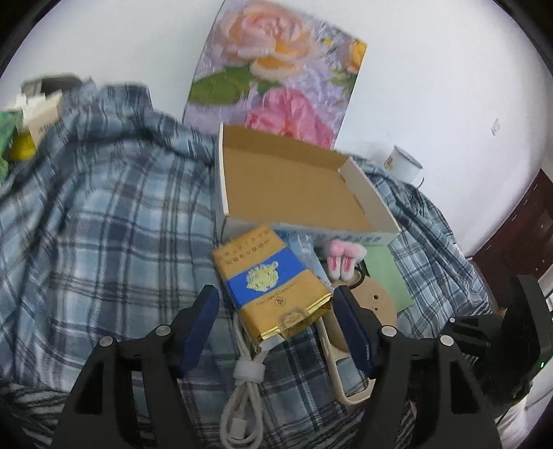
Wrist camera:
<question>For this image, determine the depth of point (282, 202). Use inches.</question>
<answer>10.3in.</answer>
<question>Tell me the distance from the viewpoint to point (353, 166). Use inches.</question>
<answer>13.9in.</answer>
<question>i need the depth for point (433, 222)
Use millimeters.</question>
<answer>442mm.</answer>
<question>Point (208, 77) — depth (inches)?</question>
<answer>10.7in.</answer>
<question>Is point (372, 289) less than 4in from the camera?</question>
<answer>No.</answer>
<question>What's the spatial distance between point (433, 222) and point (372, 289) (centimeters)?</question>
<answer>41.1cm.</answer>
